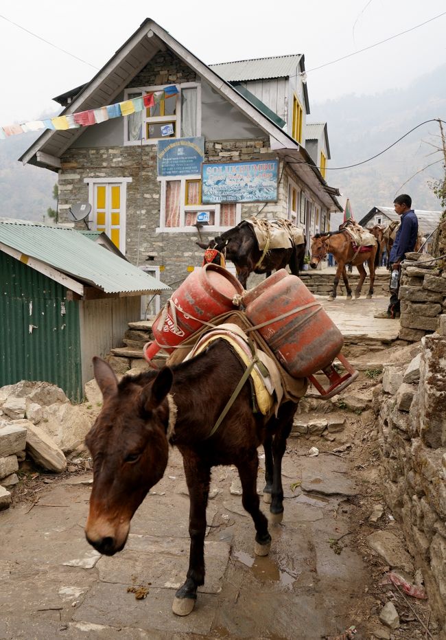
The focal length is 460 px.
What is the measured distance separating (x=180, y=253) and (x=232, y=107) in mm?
4119

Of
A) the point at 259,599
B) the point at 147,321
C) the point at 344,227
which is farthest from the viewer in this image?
the point at 344,227

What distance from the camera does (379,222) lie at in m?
33.0

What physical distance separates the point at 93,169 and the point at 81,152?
680 mm

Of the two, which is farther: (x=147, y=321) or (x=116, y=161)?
(x=116, y=161)

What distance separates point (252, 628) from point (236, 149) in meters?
11.4

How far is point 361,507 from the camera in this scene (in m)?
4.63

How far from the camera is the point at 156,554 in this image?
3.90 m

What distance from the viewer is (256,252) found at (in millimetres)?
9297

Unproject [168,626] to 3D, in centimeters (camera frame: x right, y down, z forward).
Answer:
(-36, 204, 304)

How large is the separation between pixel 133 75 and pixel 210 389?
12.8 m

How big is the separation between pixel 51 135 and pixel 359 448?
38.6ft

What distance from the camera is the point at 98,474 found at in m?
2.18

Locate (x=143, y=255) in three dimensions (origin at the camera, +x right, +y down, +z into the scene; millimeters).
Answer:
(-2319, -1881, 13234)

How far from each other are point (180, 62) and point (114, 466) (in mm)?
13180

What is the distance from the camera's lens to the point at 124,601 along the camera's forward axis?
3.27 metres

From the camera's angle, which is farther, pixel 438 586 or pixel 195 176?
pixel 195 176

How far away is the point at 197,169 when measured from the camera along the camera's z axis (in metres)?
12.7

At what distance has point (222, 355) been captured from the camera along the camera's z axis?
336cm

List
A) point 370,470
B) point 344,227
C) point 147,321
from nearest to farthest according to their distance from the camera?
point 370,470, point 147,321, point 344,227

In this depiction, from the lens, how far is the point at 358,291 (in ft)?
41.2

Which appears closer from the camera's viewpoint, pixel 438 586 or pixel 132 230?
pixel 438 586

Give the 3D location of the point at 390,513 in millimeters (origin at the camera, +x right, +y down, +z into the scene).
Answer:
(1584, 1837, 4324)
